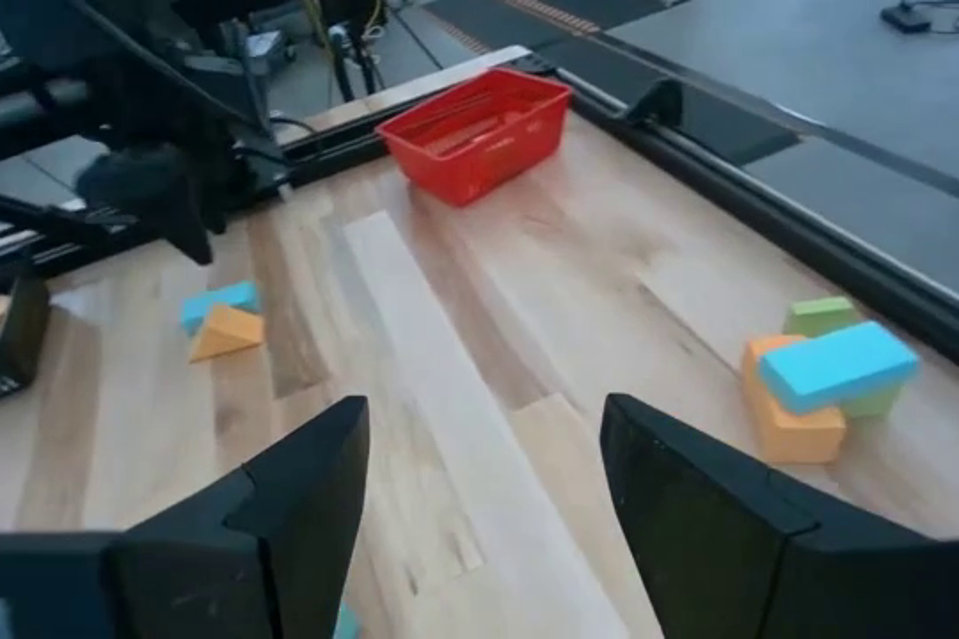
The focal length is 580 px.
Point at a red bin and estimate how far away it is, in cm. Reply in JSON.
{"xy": [507, 103], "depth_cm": 59.0}
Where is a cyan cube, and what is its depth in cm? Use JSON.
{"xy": [849, 362], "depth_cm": 27.0}
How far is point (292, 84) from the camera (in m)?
3.219
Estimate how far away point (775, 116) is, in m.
2.184
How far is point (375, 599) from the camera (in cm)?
28.1
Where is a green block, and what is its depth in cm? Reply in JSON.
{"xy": [823, 316], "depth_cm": 31.4}
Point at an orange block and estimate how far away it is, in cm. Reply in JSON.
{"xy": [231, 331], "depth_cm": 43.3}
